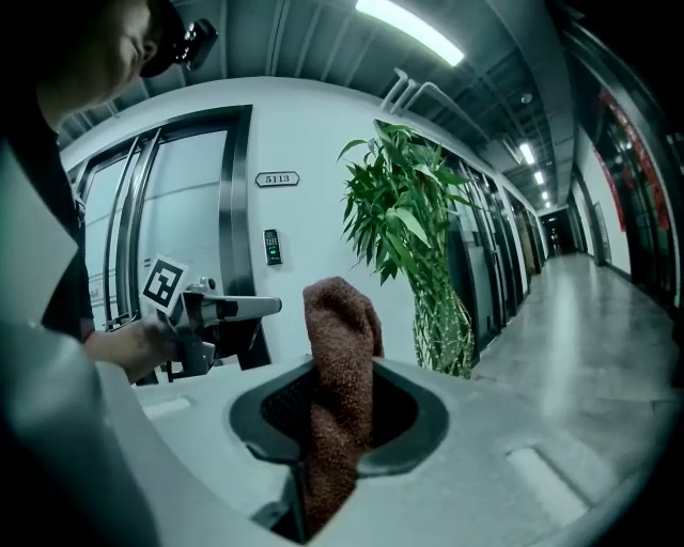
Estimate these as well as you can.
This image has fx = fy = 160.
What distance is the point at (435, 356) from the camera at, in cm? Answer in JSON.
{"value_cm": 61.6}

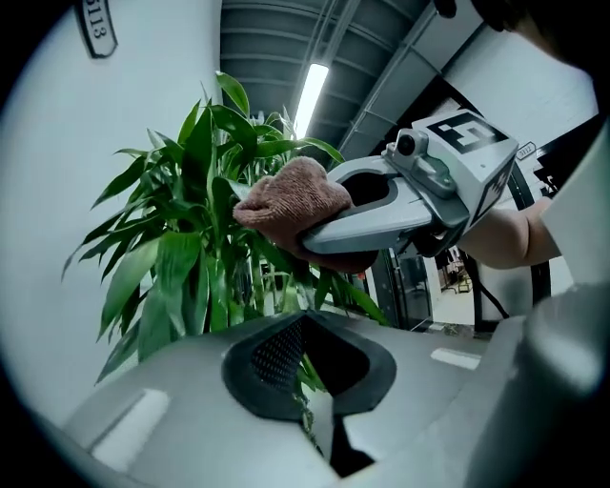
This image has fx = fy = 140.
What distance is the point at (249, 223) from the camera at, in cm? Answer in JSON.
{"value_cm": 7.2}

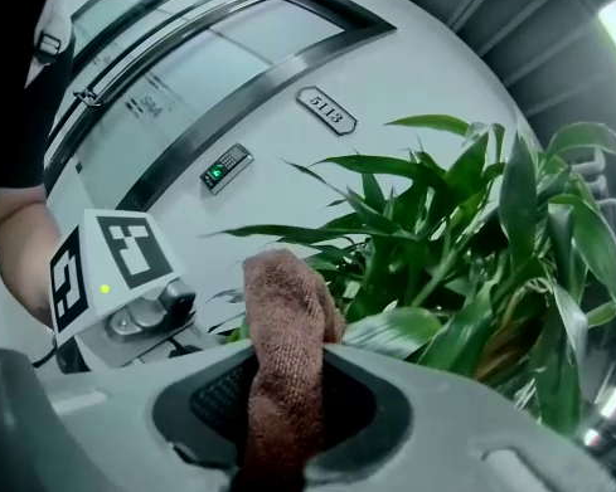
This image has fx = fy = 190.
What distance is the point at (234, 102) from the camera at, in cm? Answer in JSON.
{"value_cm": 59.6}

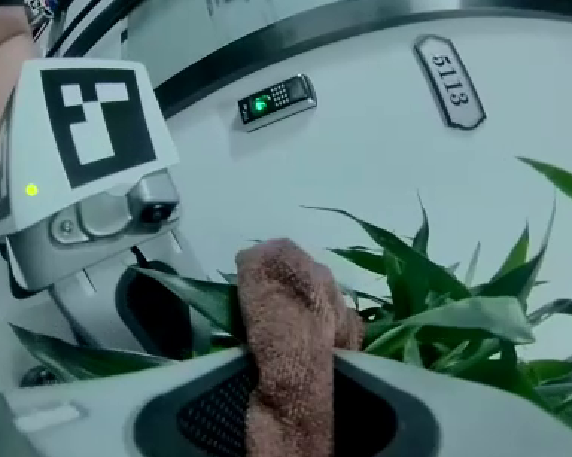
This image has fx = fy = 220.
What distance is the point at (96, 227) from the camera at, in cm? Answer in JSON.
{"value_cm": 8.9}

